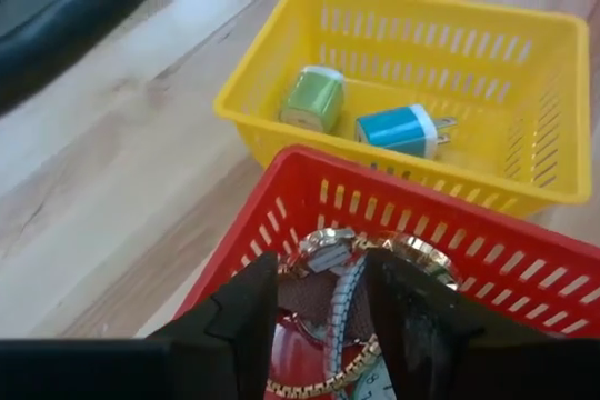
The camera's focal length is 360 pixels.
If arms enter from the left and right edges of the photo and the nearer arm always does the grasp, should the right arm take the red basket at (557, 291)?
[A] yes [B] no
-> A
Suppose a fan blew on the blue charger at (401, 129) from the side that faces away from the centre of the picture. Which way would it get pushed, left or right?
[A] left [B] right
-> A
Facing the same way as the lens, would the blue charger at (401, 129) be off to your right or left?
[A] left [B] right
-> B
